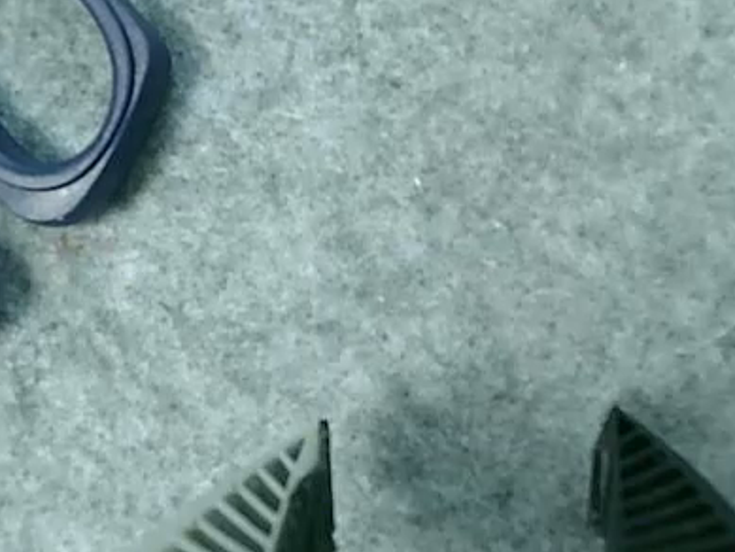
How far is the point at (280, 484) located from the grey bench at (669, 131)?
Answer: 7.0 centimetres
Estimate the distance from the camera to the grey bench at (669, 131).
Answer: 11.5 centimetres
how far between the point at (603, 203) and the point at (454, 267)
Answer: 2.3 centimetres
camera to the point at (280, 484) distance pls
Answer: 10.8 centimetres
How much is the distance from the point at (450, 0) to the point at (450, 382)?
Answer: 5.3 centimetres
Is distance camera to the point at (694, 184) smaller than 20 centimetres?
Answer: yes
